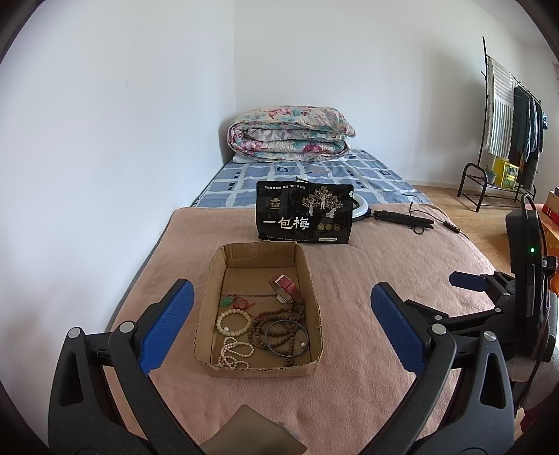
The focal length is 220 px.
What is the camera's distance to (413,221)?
1.937ft

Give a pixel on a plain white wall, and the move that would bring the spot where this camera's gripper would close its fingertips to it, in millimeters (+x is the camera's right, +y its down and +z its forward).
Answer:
[115,116], offset (-358, -263, 196)

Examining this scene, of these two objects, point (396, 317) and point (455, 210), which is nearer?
point (396, 317)

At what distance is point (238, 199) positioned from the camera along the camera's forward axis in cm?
80.0

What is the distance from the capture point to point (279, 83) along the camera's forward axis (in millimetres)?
1414

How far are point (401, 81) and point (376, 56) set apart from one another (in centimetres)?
30.2

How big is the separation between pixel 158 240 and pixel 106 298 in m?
0.257

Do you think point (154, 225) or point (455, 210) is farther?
point (455, 210)

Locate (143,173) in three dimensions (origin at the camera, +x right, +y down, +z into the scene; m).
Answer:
(-0.357, -0.122, 0.472)

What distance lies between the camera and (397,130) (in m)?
1.567

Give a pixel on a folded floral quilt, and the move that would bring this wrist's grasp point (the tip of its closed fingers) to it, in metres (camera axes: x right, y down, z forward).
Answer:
[289,134], offset (0.057, -0.526, 1.042)

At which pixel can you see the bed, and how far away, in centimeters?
(307, 174), 102.6 centimeters

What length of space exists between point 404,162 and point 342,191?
1645 millimetres

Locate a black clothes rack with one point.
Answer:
(484, 111)

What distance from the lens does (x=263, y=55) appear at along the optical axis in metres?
1.290

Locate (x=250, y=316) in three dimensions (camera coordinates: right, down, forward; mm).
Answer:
(-51, 168, 350)

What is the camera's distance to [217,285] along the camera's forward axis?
0.386 m

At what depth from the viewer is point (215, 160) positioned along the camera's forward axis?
3.585 feet

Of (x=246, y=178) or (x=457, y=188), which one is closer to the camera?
(x=246, y=178)

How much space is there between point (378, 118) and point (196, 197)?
61.23 inches

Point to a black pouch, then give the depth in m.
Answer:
(304, 217), 0.523 m

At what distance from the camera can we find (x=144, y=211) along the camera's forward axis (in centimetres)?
48.8
